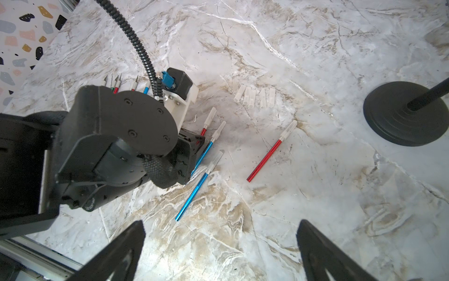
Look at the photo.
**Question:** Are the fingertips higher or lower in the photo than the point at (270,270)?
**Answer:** Higher

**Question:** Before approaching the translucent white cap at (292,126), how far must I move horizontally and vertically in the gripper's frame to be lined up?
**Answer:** 13.3cm right and 2.5cm down

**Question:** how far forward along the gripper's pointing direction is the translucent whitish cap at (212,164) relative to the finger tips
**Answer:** Around 18.8cm

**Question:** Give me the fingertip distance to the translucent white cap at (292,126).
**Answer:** Around 25.6cm

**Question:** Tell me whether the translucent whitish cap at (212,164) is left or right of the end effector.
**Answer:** Left

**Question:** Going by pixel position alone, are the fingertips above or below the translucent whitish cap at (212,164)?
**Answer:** Below

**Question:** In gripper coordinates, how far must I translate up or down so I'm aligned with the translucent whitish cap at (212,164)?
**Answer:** 8.7cm down

